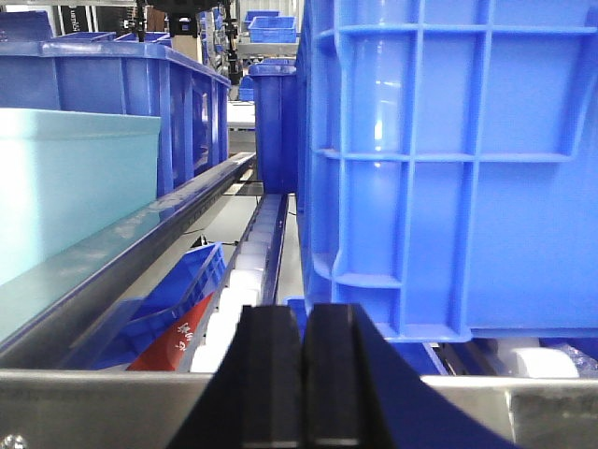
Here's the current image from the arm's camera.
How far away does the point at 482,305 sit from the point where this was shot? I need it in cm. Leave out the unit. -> 24
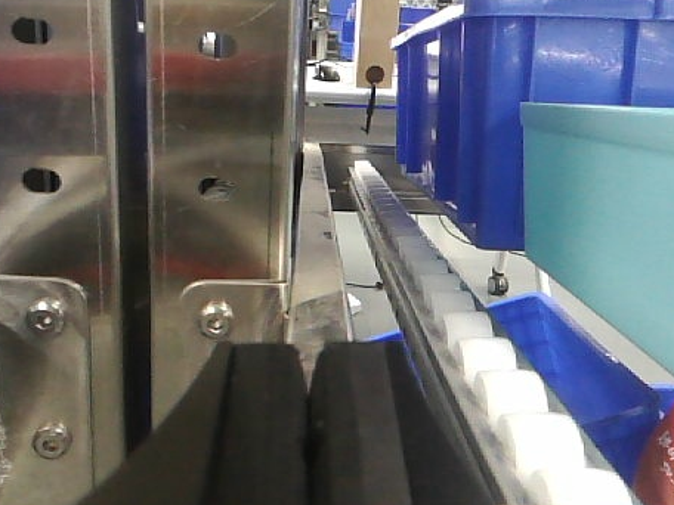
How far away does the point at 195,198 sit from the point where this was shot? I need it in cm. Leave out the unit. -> 25
